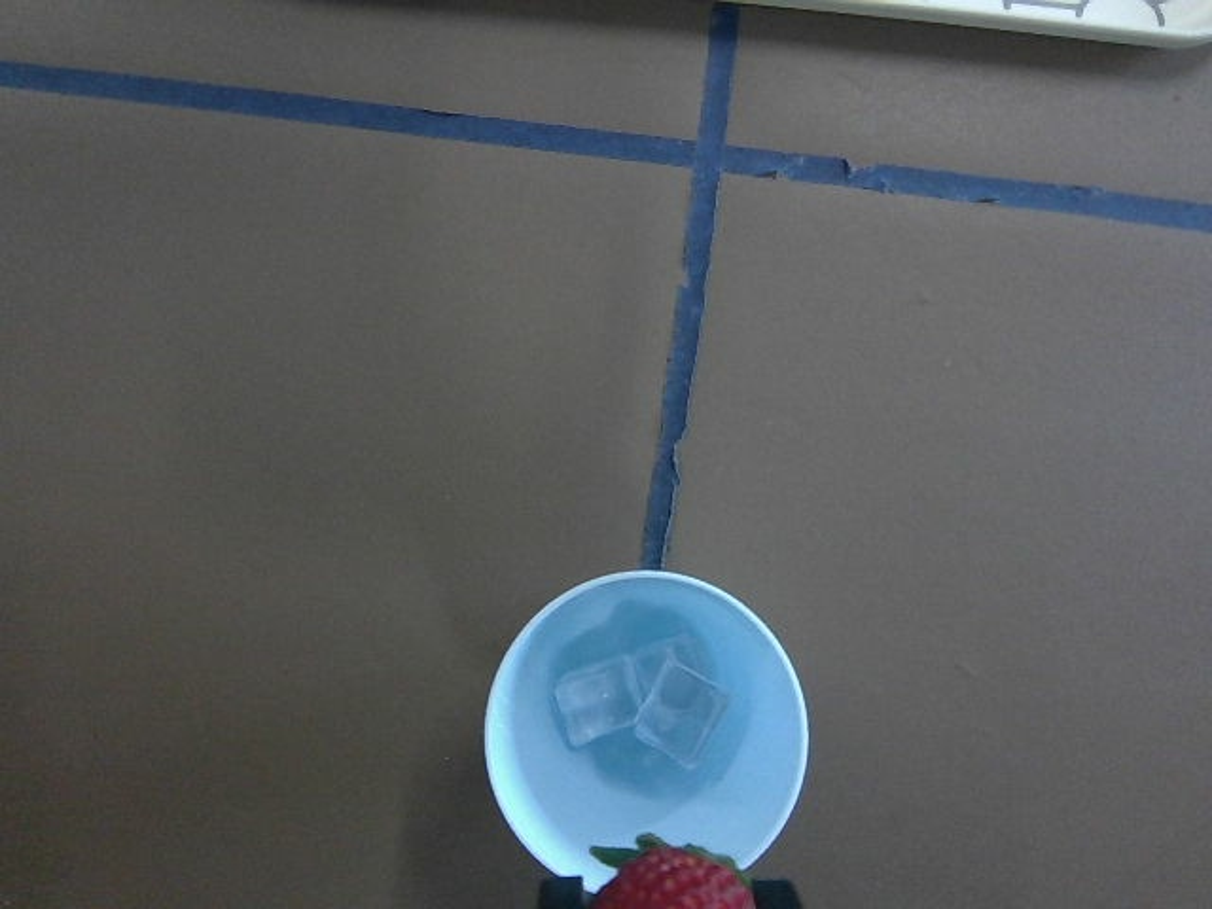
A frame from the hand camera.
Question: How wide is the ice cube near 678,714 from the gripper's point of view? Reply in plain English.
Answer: The estimated width of the ice cube near 678,714 is 22mm.

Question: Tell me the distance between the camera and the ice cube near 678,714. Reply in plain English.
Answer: The depth of the ice cube near 678,714 is 274mm.

